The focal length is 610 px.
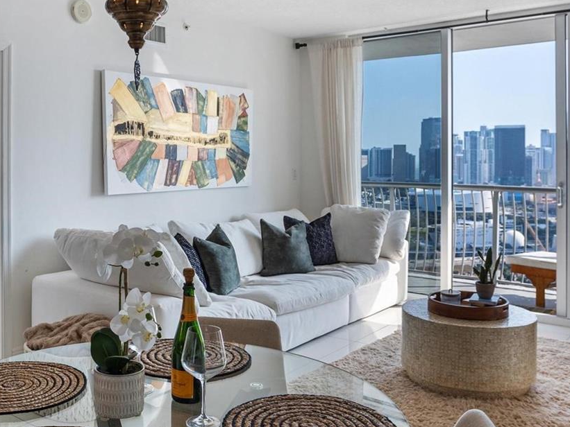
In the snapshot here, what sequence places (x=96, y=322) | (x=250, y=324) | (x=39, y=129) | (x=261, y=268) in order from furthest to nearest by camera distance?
(x=261, y=268)
(x=39, y=129)
(x=96, y=322)
(x=250, y=324)

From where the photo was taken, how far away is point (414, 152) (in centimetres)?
592

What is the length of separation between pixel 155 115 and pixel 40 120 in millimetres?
1010

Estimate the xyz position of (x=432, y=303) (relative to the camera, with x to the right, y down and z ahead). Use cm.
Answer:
(84, 52, 373)

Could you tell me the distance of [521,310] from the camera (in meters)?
3.87

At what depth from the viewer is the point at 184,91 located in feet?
15.8

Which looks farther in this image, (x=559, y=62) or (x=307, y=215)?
(x=307, y=215)

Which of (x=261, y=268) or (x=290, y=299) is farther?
(x=261, y=268)

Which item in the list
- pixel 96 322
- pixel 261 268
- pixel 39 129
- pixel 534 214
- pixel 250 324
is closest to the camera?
pixel 250 324

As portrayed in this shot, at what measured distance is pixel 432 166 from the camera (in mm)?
5812

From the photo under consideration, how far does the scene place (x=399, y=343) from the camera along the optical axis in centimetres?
450

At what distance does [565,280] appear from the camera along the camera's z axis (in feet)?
17.2

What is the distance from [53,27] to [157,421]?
10.4 feet

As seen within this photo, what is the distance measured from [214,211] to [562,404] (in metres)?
2.89

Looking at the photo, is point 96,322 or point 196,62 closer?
point 96,322

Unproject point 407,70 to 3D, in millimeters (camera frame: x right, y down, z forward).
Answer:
(1116, -1339, 5877)

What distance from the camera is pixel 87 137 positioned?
408 centimetres

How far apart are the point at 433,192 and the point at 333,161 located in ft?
3.17

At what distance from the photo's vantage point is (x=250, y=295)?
4062mm

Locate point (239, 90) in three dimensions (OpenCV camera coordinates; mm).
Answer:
(-421, -1102, 5434)

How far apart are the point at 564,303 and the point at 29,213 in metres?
4.20

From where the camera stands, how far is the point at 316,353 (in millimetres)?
4244

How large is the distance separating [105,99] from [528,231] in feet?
13.2
